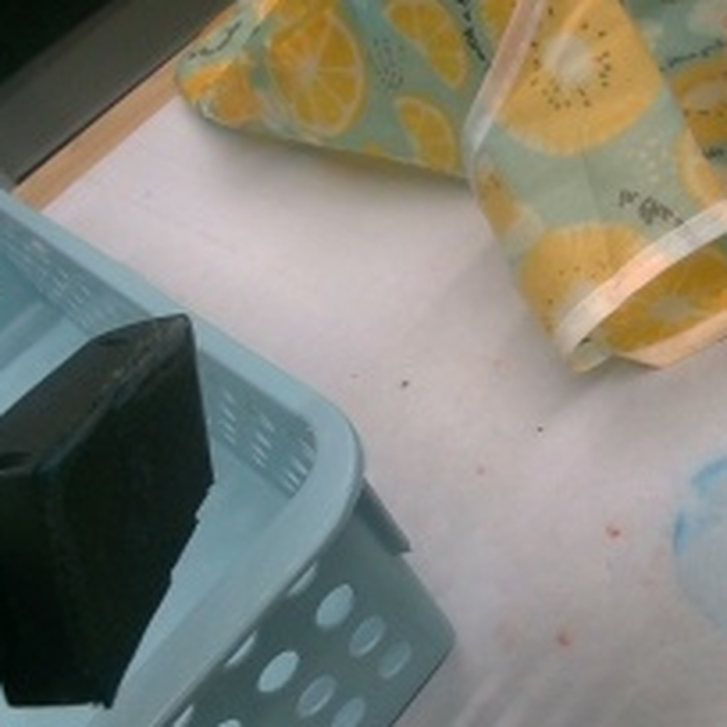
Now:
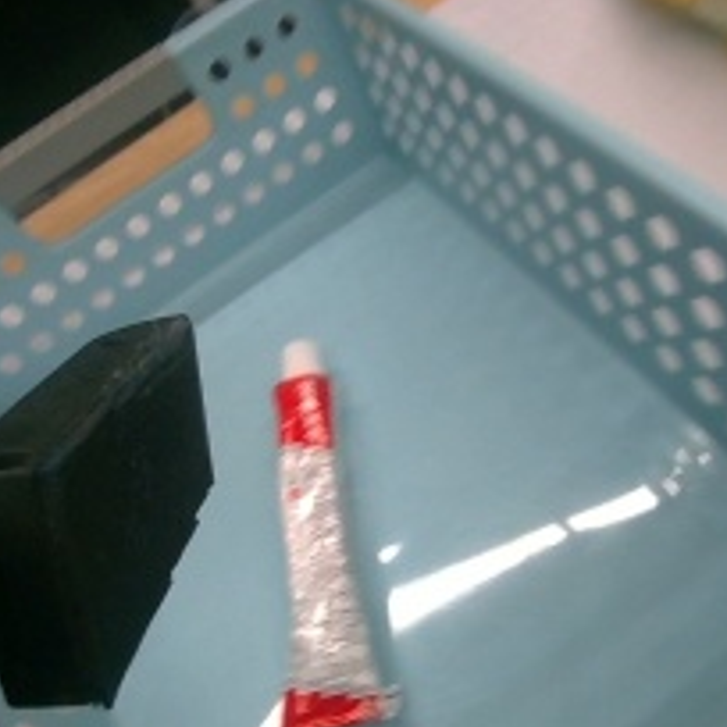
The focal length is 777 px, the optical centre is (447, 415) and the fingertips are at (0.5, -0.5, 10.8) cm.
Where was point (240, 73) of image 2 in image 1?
out of view
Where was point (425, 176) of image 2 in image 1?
[65, 311]
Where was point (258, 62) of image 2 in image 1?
out of view
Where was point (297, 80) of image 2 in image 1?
out of view
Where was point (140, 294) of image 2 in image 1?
out of view
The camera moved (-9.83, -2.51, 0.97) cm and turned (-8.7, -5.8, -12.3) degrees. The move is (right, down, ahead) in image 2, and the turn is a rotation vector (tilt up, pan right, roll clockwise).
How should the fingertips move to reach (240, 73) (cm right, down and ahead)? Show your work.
Match in image 1: out of view, so can't triangulate
Estimated depth ≈ 28.3 cm
Right of the camera ≈ -7.6 cm
Down from the camera ≈ -12.6 cm
From the fingertips = (right, down, depth) − fingertips = (-7.6, -12.6, 28.3) − (0.5, -0.5, 10.8) = (-8.1, -12.1, 17.5) cm
Between the fingers? no
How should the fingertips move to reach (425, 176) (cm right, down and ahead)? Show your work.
Match in image 1: (65, 311)
Lens distortion: small
Without the rotation = (65, 311) rotated by (8.7, 5.8, 12.3) degrees = (188, 124)
Disparity in x = 188 − 425 = -237 px
Pixels from centre = 188 − 447 = -259 px
Depth = (focal length × move right − pixels from centre × move ahead) / disparity = (777 × (-9.83) − (-259) × 0.97) / (-237) = (-7637.91 − (-251.23)) / (-237) = -7386.68 / (-237) = 31.2 cm
Right of the camera = (x − centre x) × depth / focal length = (425 − 447) × 31.2 / 777 = -0.9 cm
Down from the camera = (y − centre y) × depth / focal length = (176 − 415) × 31.2 / 777 = -9.6 cm
From the fingertips = (right, down, depth) − fingertips = (-0.9, -9.6, 31.2) − (0.5, -0.5, 10.8) = (-1.4, -9.1, 20.4) cm
Between the fingers? no
